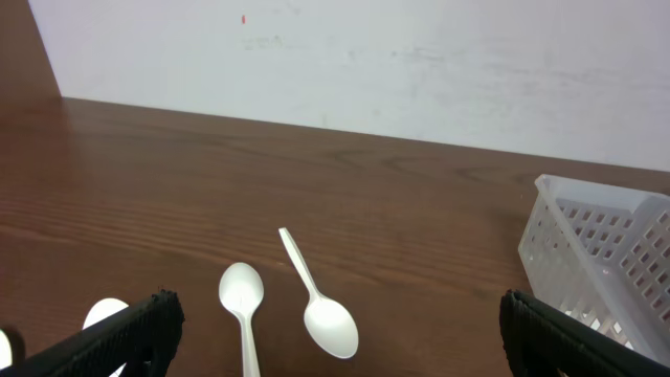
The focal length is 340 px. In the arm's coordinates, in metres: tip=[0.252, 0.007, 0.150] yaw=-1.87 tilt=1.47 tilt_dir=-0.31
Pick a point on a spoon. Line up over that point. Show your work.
Spoon: pixel (329, 320)
Going straight down, the gripper lands: below the picture
Gap right in the picture ≈ 0.010 m
Gap up in the picture ≈ 0.109 m
Picture right, in the arm's axes = (cos(yaw), sin(yaw)) = (cos(-1.87), sin(-1.87)) = (-0.295, -0.956)
Picture up, in the arm's axes = (-sin(yaw), cos(yaw)) = (0.956, -0.295)
Move = gap right × picture right + gap up × picture up = 0.010 × (-0.295, -0.956) + 0.109 × (0.956, -0.295) = (0.101, -0.042) m
Goal = tip + move = (0.252, 0.007) + (0.101, -0.042) = (0.353, -0.035) m
Distance to move = √(0.101² + (-0.042)²) = 0.109 m
Lined up before the move (within 0.02 m)? 0.109 ≥ 0.02, so no
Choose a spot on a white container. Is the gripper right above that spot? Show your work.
White container: pixel (610, 237)
Going straight down, the gripper lands: below the picture
Gap right in the picture ≈ 0.301 m
Gap up in the picture ≈ 0.211 m
Picture right, in the arm's axes = (cos(yaw), sin(yaw)) = (cos(-1.87), sin(-1.87)) = (-0.295, -0.956)
Picture up, in the arm's axes = (-sin(yaw), cos(yaw)) = (0.956, -0.295)
Move = gap right × picture right + gap up × picture up = 0.301 × (-0.295, -0.956) + 0.211 × (0.956, -0.295) = (0.113, -0.350) m
Goal = tip + move = (0.252, 0.007) + (0.113, -0.350) = (0.365, -0.343) m
Distance to move = √(0.113² + (-0.350)²) = 0.368 m
Lined up (within 0.02 m)? 0.368 ≥ 0.02, so no
